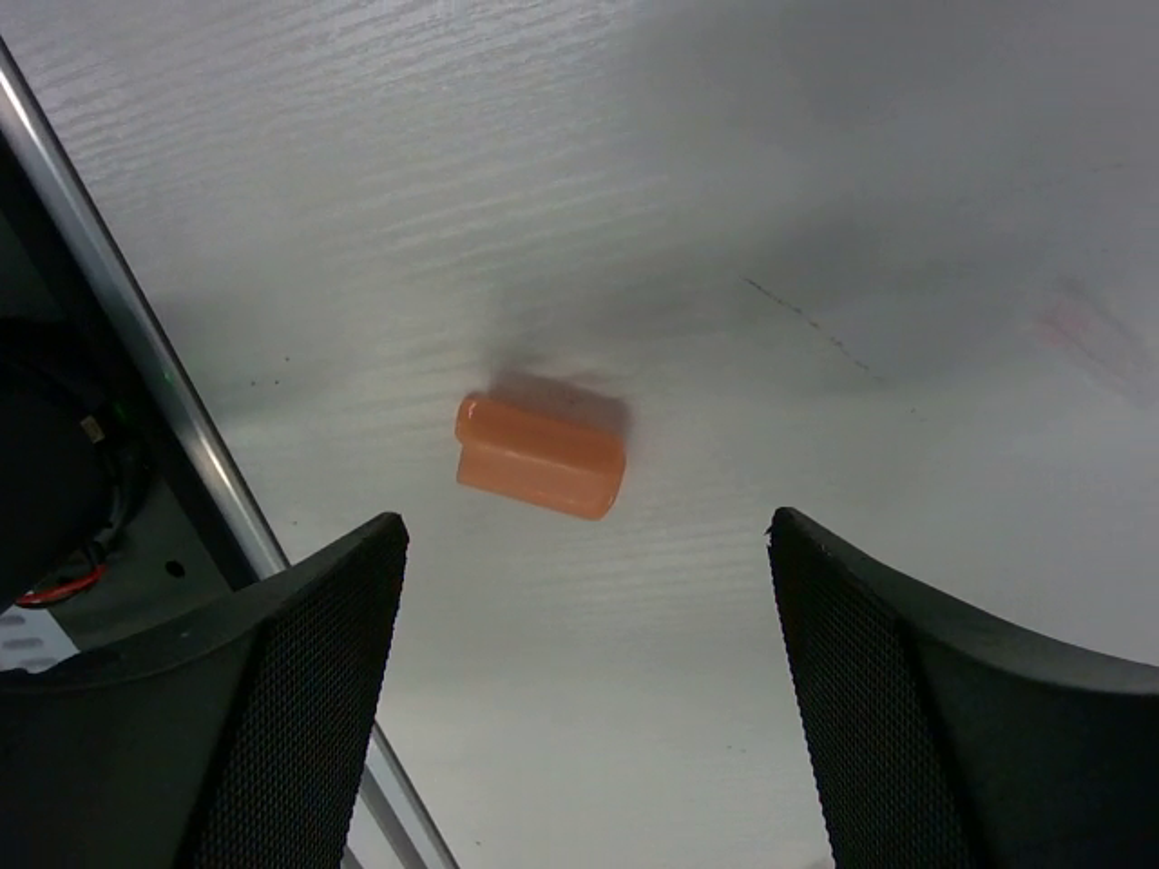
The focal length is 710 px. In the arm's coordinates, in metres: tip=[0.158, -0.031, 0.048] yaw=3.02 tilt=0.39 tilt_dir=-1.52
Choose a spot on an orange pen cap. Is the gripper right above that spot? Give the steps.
Orange pen cap: at (540, 455)
Where the gripper would land: (591, 454)
Offset right in the image ≈ -0.012 m
Offset up in the image ≈ 0.001 m
Image right, in the arm's axes = (cos(yaw), sin(yaw)) = (cos(3.02), sin(3.02)) = (-0.993, 0.121)
Image up, in the arm's axes = (-sin(yaw), cos(yaw)) = (-0.121, -0.993)
Move = offset right × image right + offset up × image up = -0.012 × (-0.993, 0.121) + 0.001 × (-0.121, -0.993) = (0.012, -0.002) m
Target = tip + move = (0.158, -0.031) + (0.012, -0.002) = (0.170, -0.033) m
Length of the move = √(0.012² + (-0.002)²) = 0.012 m
Lined up (within 0.02 m)? 0.012 < 0.02, so yes
